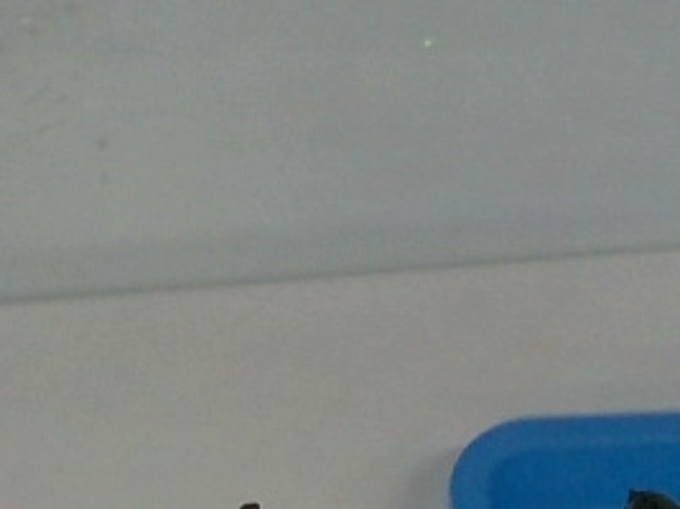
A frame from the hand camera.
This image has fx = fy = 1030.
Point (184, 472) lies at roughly 401 mm from the camera.
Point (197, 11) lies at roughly 461 mm from the camera.
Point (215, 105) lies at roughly 478 mm from the camera.
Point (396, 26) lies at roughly 473 mm from the camera.
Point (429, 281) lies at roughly 495 mm from the camera.
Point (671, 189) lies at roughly 521 mm from the camera.
